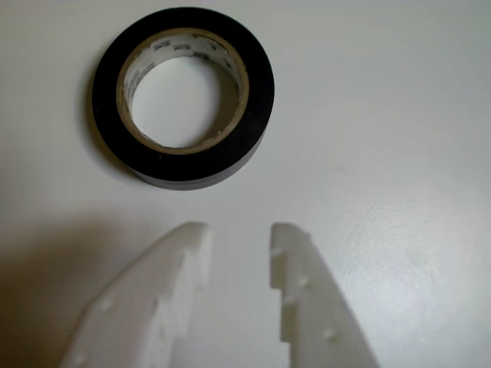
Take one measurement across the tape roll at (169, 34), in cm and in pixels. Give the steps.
Real size: about 14.5 cm
Edge pixels: (125, 162), (245, 28)
Size in pixels = sqrt((245 - 125)^2 + (162 - 28)^2) = 180 px
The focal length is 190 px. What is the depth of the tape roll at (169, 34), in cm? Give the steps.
Distance from the camera = focal length * real size / size in pixels = 190 * 14.5 / 180 = 15.3 cm
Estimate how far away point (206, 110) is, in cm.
16.7
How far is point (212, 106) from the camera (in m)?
0.168
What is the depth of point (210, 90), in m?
0.170
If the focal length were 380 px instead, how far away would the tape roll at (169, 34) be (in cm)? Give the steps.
Distance from the camera = focal length * real size / size in pixels = 380 * 14.5 / 180 = 30.6 cm
